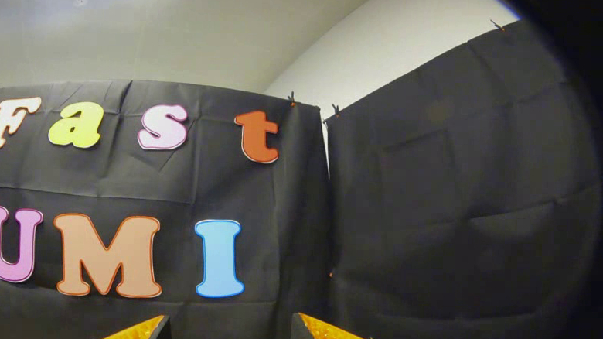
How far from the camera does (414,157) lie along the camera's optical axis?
0.993m

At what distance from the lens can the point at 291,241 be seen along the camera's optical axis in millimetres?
955

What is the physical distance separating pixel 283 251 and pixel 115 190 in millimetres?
658

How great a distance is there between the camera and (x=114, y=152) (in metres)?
0.724

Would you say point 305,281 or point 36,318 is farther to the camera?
point 305,281

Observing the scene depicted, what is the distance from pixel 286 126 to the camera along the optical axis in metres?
1.238

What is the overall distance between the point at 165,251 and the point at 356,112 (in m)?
1.225

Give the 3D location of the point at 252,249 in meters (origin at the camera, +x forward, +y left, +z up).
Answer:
(0.853, 0.168, -0.320)

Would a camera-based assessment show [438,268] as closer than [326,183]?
Yes

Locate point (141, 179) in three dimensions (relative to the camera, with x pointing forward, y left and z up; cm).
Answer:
(73.6, 52.9, -1.5)

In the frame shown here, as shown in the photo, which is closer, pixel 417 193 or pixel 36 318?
pixel 36 318

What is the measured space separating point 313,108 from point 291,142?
1.380ft

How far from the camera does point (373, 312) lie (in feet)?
2.667

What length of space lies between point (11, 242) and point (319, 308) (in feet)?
4.026

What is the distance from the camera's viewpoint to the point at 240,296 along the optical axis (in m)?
0.735

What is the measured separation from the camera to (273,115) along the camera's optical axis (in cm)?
123.2

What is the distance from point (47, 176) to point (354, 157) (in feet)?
4.343

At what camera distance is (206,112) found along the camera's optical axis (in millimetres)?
1004

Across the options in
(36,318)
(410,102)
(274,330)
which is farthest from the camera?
(410,102)

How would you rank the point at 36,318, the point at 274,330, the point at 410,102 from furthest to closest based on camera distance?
the point at 410,102 → the point at 274,330 → the point at 36,318

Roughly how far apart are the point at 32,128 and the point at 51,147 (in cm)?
16.4

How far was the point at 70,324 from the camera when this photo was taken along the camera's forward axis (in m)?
0.369

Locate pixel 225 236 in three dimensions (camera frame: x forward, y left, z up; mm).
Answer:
(815, 257, -257)
